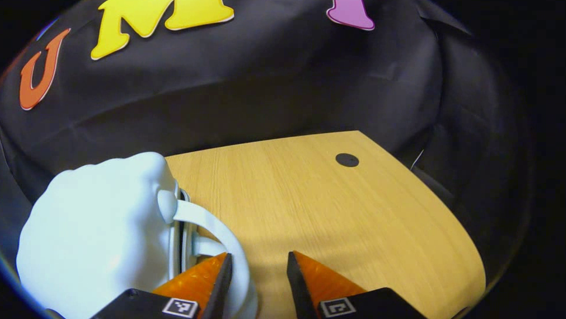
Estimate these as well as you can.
How far from the camera would you say the white loop handle at (224,239) is?
a) 30 mm b) 139 mm c) 14 mm d) 64 mm
b
quick q: the surface at (191,192) under 100 mm from the cam?
a) Yes b) No
b
When you look at this picture and think about how far things are from the camera, which would you say is nearer, the wooden table at (347,227) or the surface at (220,159)?
a) the surface at (220,159) b) the wooden table at (347,227)
b
